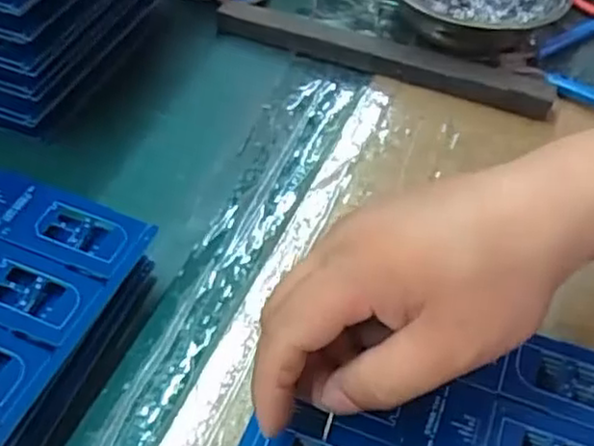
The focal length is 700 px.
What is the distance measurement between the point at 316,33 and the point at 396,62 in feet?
0.193

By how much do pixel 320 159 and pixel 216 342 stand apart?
142 millimetres

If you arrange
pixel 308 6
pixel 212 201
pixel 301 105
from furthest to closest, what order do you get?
pixel 308 6
pixel 301 105
pixel 212 201

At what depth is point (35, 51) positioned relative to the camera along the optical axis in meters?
0.394

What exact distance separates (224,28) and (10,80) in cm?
16.7

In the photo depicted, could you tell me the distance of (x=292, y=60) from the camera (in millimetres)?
498

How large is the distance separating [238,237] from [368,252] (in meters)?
0.151

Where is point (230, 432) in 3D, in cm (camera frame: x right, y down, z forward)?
(-3.0, 9.5, 31.2)

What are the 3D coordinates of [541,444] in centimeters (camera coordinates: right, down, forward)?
(10.4, 9.5, 29.8)

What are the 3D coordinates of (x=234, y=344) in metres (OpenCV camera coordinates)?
(-0.031, 0.060, 0.344)

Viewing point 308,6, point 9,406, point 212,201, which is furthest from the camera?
point 308,6

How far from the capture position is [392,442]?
0.294 meters

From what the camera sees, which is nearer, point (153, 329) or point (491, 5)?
point (153, 329)

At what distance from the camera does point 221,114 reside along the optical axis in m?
0.462

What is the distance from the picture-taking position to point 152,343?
0.347m

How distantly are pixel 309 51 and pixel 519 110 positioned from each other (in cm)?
14.7

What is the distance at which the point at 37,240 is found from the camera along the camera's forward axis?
34.5 cm

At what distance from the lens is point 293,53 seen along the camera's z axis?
0.500 m

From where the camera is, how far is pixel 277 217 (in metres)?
0.403

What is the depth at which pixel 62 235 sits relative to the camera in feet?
1.141

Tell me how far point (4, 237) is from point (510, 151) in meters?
0.301

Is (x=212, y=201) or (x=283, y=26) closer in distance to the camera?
(x=212, y=201)

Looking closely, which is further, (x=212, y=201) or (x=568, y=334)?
(x=212, y=201)
